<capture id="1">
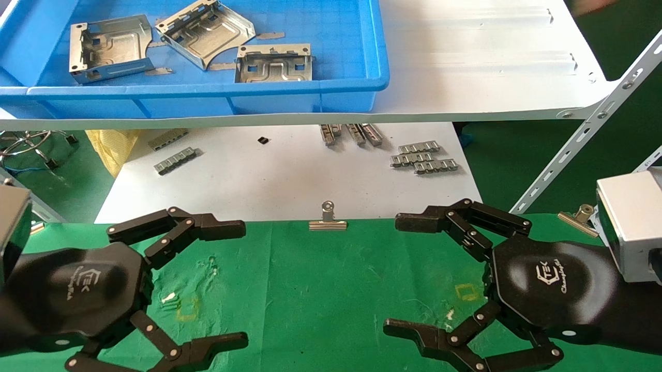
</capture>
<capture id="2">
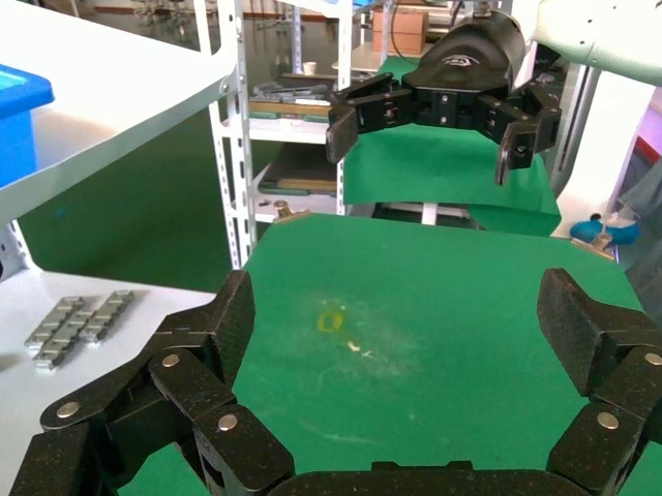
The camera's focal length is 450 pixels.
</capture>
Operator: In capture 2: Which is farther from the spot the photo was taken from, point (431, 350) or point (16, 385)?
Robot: point (16, 385)
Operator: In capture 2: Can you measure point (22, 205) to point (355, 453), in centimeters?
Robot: 34.6
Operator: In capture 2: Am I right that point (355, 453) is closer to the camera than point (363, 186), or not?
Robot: yes
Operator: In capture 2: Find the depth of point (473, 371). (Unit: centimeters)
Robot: 52.2
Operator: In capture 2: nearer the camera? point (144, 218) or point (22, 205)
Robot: point (22, 205)
